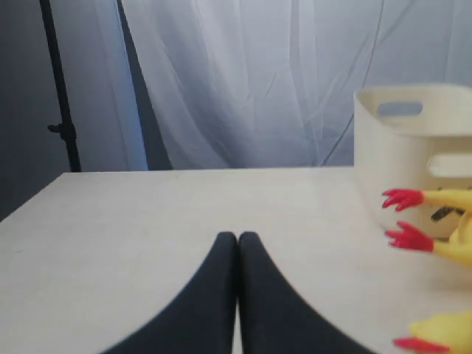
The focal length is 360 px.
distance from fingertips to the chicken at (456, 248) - 13.2 in.
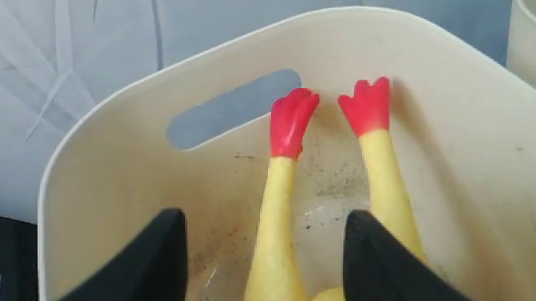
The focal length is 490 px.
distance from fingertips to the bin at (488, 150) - 5.0 in.
